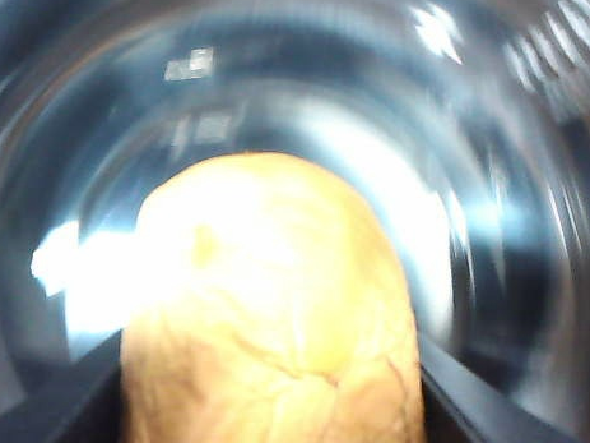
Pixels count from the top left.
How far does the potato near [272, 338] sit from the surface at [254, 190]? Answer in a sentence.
The actual distance between the surface at [254, 190] and the potato near [272, 338] is close to 2.5 centimetres.
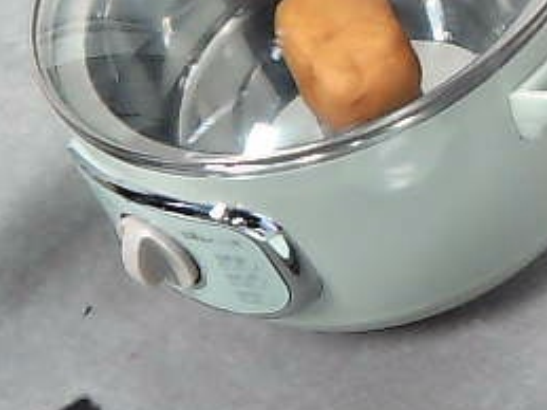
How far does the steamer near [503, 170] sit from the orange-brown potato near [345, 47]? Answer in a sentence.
The actual distance between the orange-brown potato near [345, 47] and the steamer near [503, 170] is close to 9.6 centimetres.
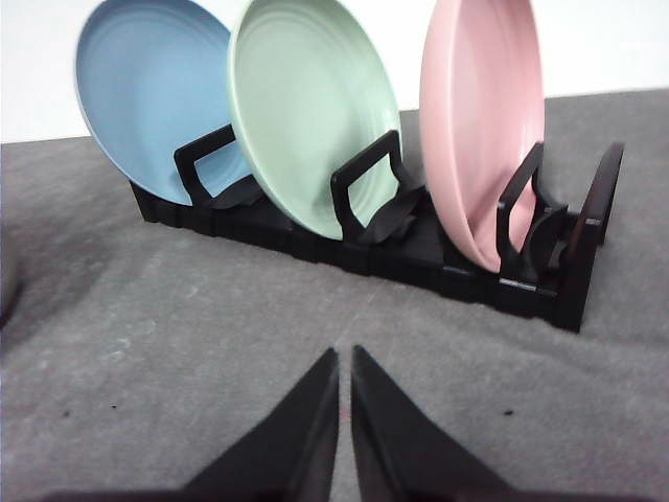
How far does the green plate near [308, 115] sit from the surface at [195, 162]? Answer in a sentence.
The actual distance between the surface at [195, 162] and the green plate near [308, 115] is close to 12.3 centimetres.
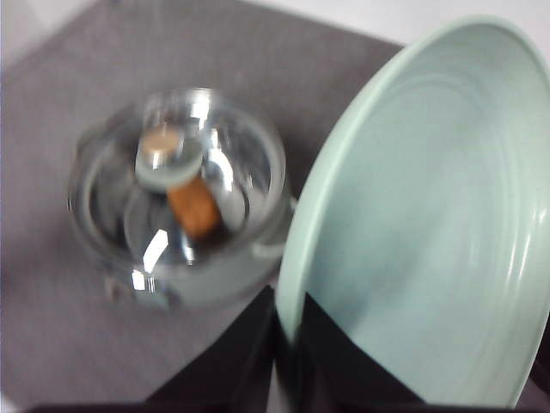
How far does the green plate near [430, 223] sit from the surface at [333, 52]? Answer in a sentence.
The actual distance between the surface at [333, 52] and the green plate near [430, 223] is close to 60.8 centimetres.
